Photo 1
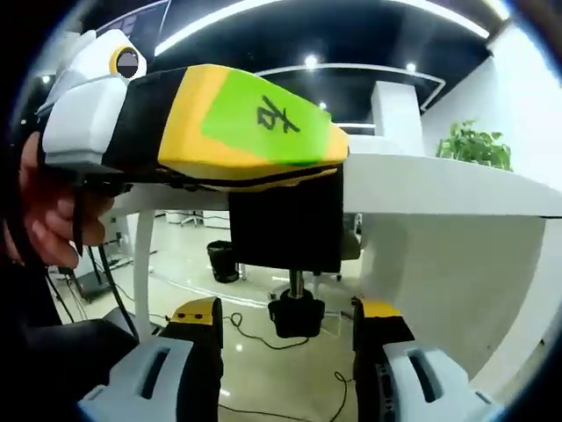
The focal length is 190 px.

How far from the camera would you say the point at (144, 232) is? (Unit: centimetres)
45
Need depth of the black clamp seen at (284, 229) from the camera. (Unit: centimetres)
7
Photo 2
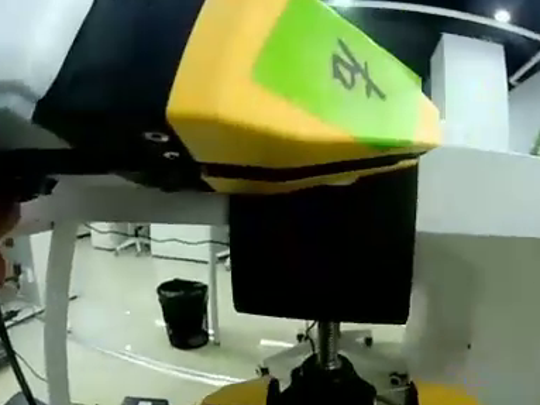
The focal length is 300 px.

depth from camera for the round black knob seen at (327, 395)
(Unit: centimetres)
9
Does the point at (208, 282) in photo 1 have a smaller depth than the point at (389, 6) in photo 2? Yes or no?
yes
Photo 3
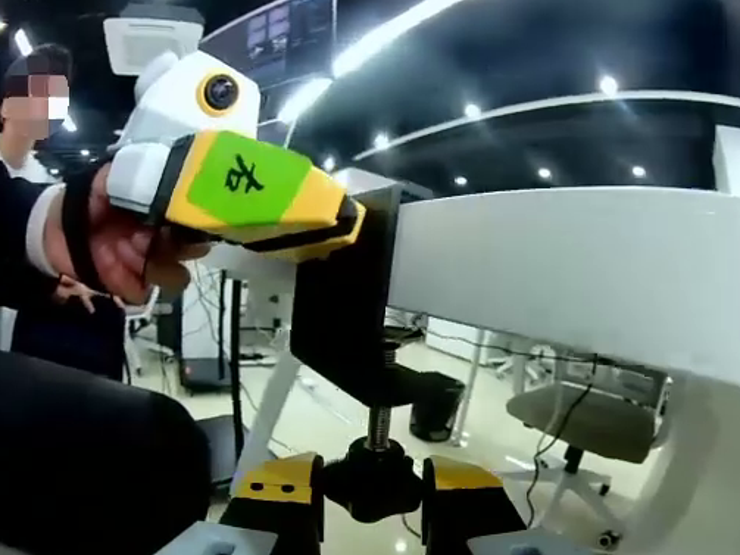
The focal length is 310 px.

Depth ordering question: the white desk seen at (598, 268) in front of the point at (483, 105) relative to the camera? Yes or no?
yes
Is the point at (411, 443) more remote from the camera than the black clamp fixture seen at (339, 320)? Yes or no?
yes
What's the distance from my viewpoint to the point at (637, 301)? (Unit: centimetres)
3
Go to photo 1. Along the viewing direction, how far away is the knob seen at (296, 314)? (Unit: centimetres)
9
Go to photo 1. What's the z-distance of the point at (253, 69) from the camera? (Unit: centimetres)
248
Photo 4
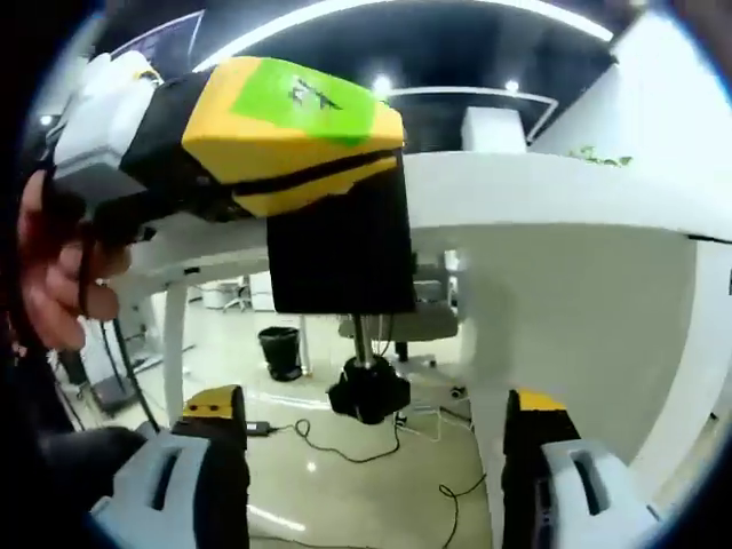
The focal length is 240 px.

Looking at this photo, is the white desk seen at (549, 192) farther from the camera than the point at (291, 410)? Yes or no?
no
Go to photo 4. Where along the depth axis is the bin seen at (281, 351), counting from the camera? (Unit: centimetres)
126
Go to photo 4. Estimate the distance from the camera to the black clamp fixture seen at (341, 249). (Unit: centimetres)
7
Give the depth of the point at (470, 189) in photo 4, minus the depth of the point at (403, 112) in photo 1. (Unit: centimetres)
-226
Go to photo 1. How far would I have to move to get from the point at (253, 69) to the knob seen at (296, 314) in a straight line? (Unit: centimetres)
355
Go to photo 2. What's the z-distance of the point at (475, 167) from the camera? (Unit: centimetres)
6
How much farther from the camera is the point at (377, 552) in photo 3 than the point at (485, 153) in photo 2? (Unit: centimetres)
52
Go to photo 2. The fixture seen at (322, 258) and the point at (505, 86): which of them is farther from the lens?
point at (505, 86)
